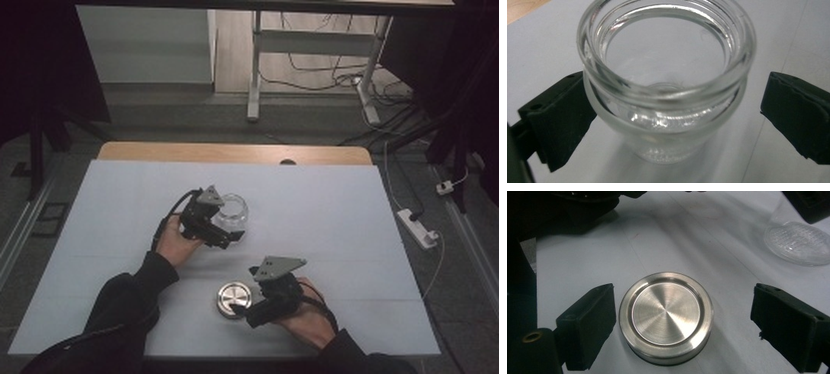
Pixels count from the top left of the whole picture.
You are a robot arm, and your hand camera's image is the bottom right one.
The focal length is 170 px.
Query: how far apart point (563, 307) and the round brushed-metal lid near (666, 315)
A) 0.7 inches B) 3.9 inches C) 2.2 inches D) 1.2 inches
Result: B) 3.9 inches
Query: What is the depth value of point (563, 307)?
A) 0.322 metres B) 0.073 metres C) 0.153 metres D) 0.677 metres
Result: C) 0.153 metres
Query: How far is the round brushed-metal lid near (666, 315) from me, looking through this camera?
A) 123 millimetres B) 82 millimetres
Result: A) 123 millimetres
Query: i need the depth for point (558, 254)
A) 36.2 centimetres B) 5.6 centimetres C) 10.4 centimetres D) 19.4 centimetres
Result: D) 19.4 centimetres
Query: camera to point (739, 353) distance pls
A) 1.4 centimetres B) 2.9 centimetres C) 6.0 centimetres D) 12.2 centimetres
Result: D) 12.2 centimetres
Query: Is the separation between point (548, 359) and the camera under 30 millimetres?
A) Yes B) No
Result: B) No
